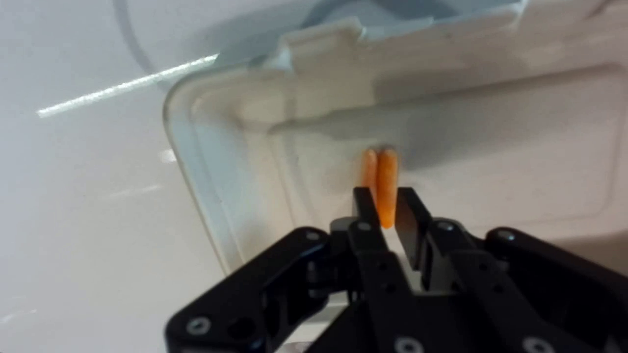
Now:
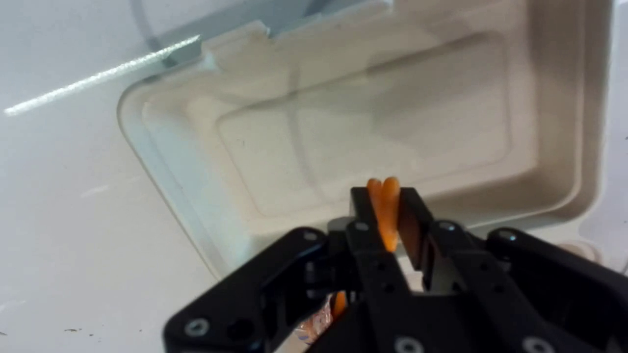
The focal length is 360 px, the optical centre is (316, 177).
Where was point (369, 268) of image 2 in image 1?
on the gripper
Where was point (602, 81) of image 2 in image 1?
out of view
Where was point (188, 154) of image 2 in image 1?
[233, 164]
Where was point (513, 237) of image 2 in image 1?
on the gripper
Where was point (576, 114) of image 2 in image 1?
out of view
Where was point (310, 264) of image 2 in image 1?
on the gripper
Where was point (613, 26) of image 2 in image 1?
out of view
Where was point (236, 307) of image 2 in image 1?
on the gripper
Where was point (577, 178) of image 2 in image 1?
out of view
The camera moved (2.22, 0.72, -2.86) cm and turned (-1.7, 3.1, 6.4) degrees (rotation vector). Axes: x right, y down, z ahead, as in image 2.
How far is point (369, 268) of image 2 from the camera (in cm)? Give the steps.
In image 1: it moves with the camera, so can't triangulate
Depth by eye ≈ 9.7 cm
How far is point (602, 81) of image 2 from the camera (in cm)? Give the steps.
In image 1: out of view, so can't triangulate
Depth by eye ≈ 18.2 cm
